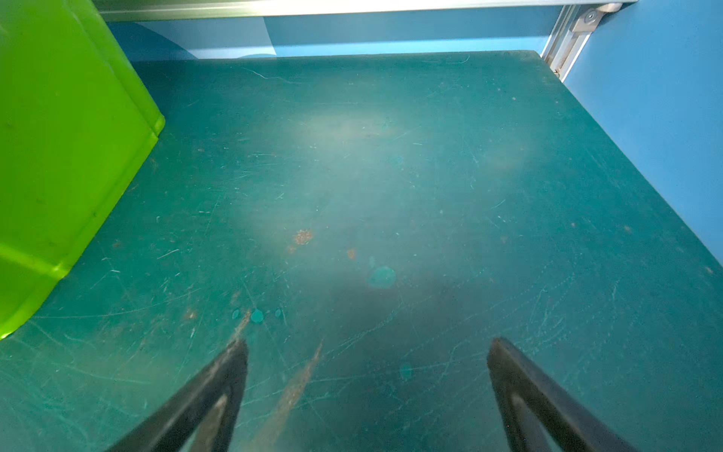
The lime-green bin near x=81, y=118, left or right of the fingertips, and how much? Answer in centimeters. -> The arm's lateral step to align the jaws with the lime-green bin is 20.9 centimetres left.
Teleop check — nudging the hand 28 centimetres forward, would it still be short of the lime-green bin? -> No.
